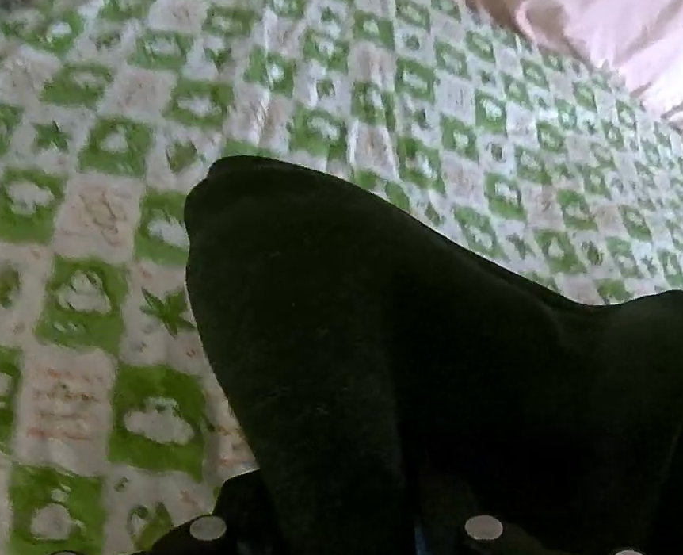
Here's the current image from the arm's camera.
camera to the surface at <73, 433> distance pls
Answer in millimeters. Roughly 163 mm.
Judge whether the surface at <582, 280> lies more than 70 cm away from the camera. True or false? false
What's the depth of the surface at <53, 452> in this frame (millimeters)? Roughly 155 mm from the viewpoint.
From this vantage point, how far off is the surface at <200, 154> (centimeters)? Looks like 26 cm.
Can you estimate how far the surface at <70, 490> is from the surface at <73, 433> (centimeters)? Straight line: 2 cm.
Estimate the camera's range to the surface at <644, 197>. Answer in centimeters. Somewhere near 46 cm.
